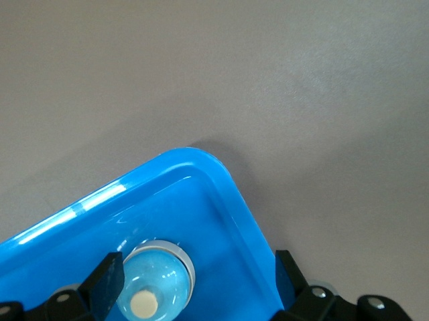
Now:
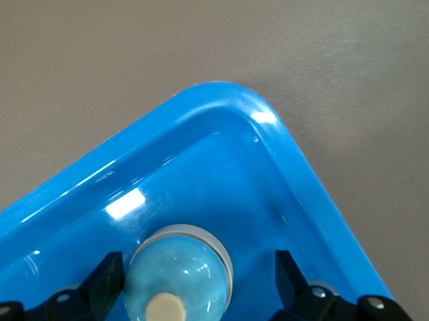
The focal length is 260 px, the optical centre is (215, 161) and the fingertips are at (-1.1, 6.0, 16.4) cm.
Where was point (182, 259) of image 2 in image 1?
[158, 267]
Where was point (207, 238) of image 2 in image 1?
[176, 251]
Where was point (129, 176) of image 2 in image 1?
[124, 204]
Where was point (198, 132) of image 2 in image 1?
[175, 177]
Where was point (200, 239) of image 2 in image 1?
[171, 253]
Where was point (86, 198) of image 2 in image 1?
[91, 218]
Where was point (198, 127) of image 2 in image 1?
[175, 175]
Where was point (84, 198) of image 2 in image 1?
[89, 219]
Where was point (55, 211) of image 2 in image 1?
[67, 228]
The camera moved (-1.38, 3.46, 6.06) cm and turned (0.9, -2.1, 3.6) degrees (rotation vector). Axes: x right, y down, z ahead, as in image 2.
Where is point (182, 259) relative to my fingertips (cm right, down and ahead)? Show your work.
Match in image 1: (158, 267)
Lens distortion: small
Corrected for the turn = (158, 267) rotated by (-0.9, 2.1, -3.6) degrees = (174, 274)
Disparity in y = 274 - 259 = 15 px
Pixels from centre = 274 - 161 = 113 px
Depth = (focal length × move down - pixels from centre × move ahead) / disparity = (260 × 3.46 - 113 × 6.06) / 15 = (899.6 - 684.78) / 15 = 214.82 / 15 = 14.3 cm
Right of the camera = (x - centre x) × depth / focal length = (182 - 215) × 14.3 / 260 = -1.8 cm
Down from the camera = (y - centre y) × depth / focal length = (259 - 161) × 14.3 / 260 = 5.4 cm
Offset = (right, down, depth) - fingertips = (-1.8, 5.4, 14.3) - (-1.1, 6.0, 16.4) = (-0.7, -0.6, -2.1) cm
Would the fingertips close on that exact spot? yes
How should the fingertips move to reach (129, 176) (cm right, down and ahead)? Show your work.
Match in image 1: (124, 204)
Lens distortion: small
Corrected for the turn = (124, 204) rotated by (-0.9, 2.1, -3.6) degrees = (137, 213)
Disparity in y = 213 - 176 = 37 px
Pixels from centre = 213 - 161 = 52 px
Depth = (focal length × move down - pixels from centre × move ahead) / disparity = (260 × 3.46 - 52 × 6.06) / 37 = (899.6 - 315.12) / 37 = 584.48 / 37 = 15.8 cm
Right of the camera = (x - centre x) × depth / focal length = (129 - 215) × 15.8 / 260 = -5.2 cm
Down from the camera = (y - centre y) × depth / focal length = (176 - 161) × 15.8 / 260 = 0.9 cm
Offset = (right, down, depth) - fingertips = (-5.2, 0.9, 15.8) - (-1.1, 6.0, 16.4) = (-4.1, -5.1, -0.6) cm
Would the fingertips close on that exact spot? no
